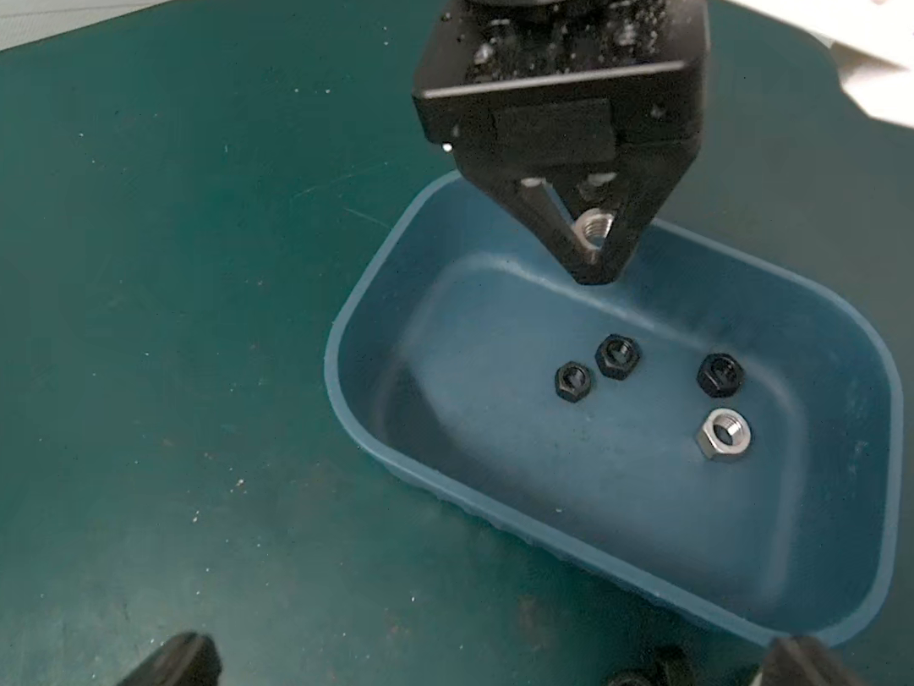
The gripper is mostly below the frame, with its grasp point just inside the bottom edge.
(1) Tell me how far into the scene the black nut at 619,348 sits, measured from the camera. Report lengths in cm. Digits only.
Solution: 33.2
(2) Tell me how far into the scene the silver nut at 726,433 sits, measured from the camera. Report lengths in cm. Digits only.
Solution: 31.7
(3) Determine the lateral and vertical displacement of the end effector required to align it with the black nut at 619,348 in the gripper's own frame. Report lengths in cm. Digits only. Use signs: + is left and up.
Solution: [-7.9, -6.1]
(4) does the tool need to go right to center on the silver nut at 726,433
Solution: Yep.
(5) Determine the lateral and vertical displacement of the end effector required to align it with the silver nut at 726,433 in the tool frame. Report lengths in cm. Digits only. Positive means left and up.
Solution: [-13.6, -9.4]
